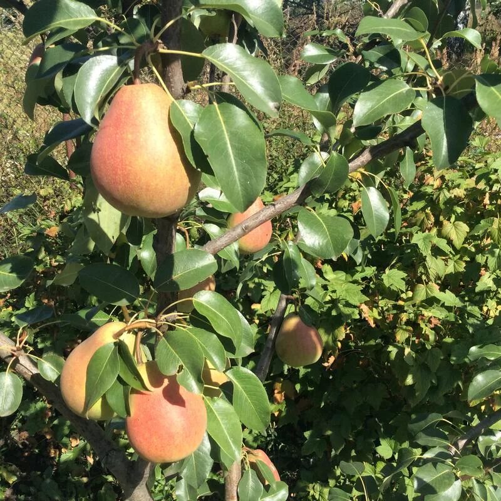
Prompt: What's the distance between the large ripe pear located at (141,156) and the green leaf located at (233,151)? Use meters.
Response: About 0.070 m

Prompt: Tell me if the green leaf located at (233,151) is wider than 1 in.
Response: Yep

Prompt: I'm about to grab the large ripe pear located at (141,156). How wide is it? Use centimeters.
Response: About 7.2 cm

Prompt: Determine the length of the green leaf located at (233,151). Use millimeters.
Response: About 79 mm

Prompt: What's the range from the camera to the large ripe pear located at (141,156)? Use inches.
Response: About 23.2 in

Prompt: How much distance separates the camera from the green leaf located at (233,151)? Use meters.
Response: About 0.591 m

